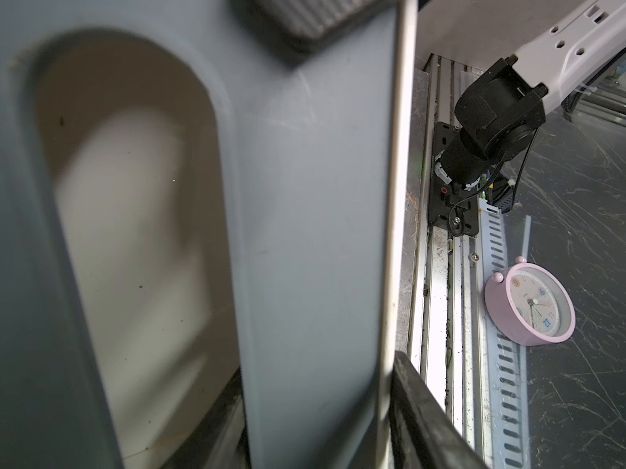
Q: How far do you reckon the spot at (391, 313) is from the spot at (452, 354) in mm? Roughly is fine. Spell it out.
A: Two hundred seventy-four millimetres.
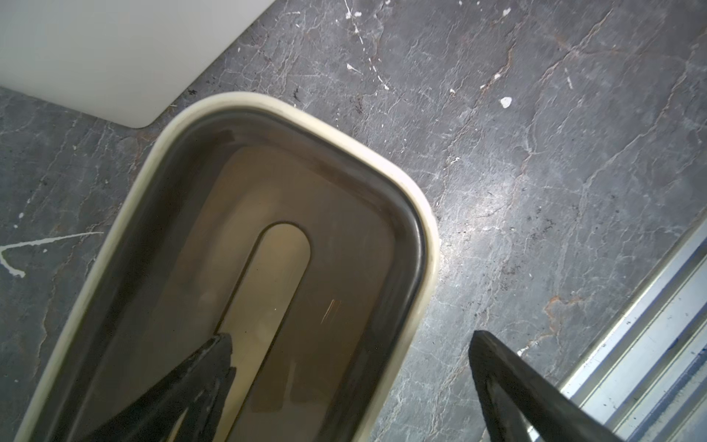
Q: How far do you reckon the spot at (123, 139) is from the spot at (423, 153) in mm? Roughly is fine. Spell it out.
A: One hundred ninety millimetres.
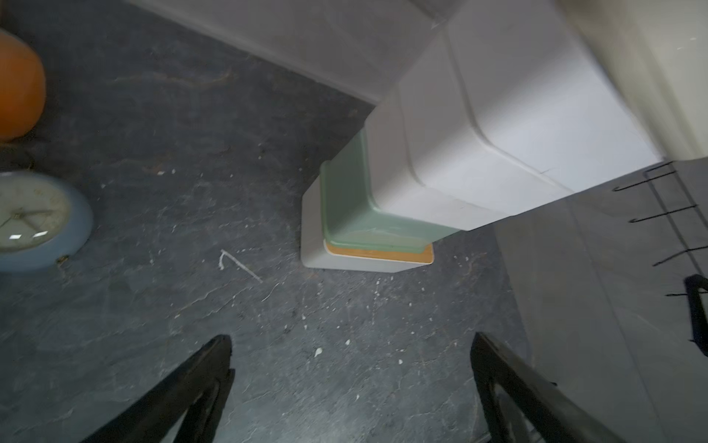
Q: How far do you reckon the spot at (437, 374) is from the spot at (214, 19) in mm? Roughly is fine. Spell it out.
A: Seven hundred forty-five millimetres.
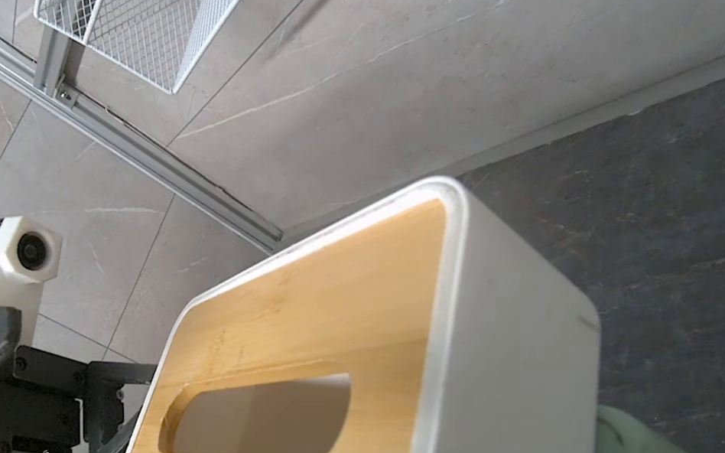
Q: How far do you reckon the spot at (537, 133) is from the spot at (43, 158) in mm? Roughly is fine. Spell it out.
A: Six hundred thirty-three millimetres.
